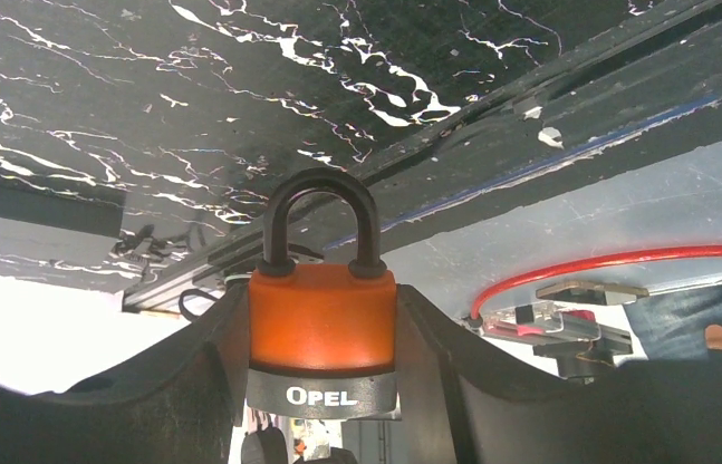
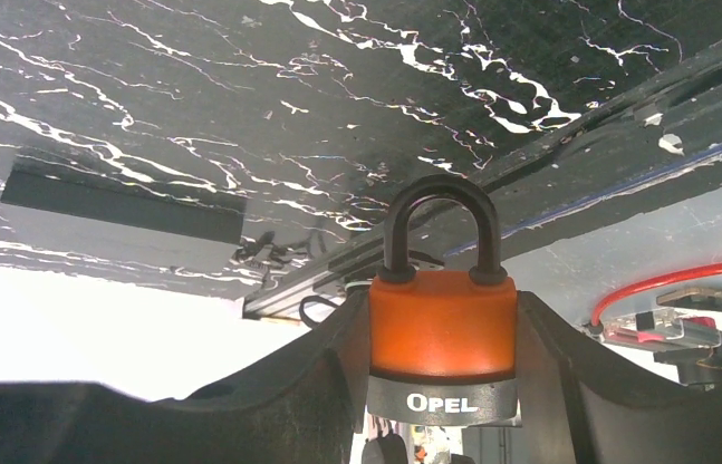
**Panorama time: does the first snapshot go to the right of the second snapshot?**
Yes.

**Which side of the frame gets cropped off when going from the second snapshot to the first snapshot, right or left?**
Left.

